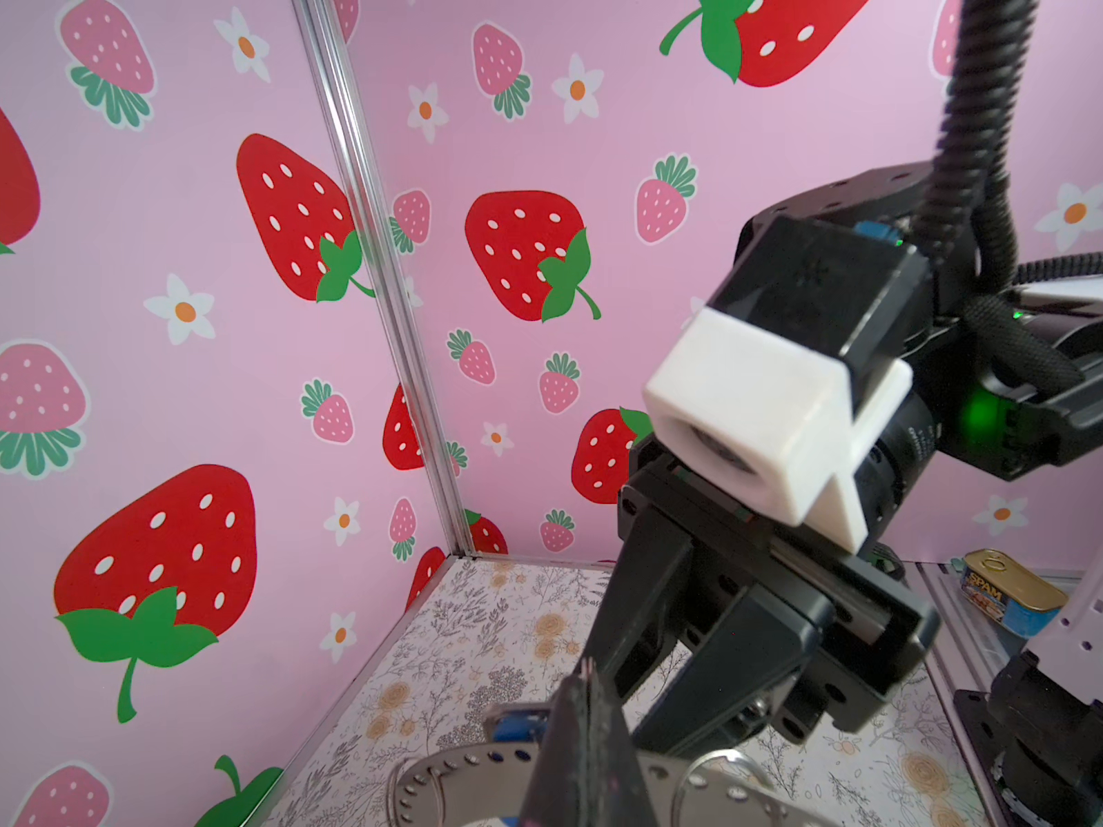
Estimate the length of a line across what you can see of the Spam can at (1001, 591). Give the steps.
Actual span ≈ 7.6 cm
Endpoints: (987, 615), (1020, 563)
Apparent span = √((1020 - 987)² + (615 - 563)²) = 62 px
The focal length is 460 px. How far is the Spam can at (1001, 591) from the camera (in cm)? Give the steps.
Distance from the camera = focal length · actual span / apparent span = 460 · 7.6 / 62 = 56.4 cm
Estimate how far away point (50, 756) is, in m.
0.38
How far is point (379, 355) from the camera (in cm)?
73.0
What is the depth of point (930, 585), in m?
0.65
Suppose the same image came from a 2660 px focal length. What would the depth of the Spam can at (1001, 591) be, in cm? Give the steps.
Distance from the camera = focal length · actual span / apparent span = 2660 · 7.6 / 62 = 326.1 cm
